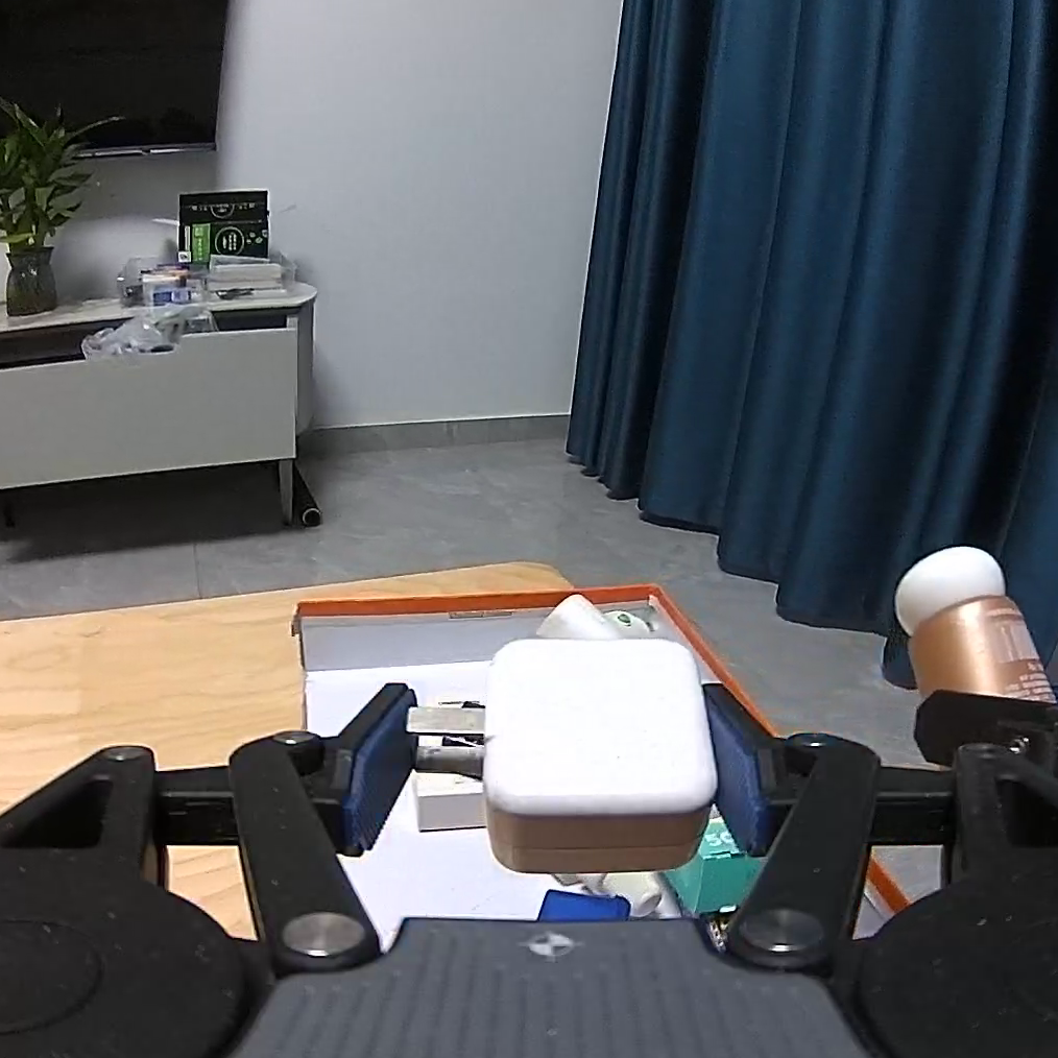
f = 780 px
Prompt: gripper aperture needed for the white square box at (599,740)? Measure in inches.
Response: around 1.5 in

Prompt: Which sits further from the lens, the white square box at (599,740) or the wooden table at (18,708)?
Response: the wooden table

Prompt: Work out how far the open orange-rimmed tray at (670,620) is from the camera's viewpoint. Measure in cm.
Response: around 47.3 cm

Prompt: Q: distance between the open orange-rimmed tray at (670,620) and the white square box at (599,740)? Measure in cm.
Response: around 35.2 cm

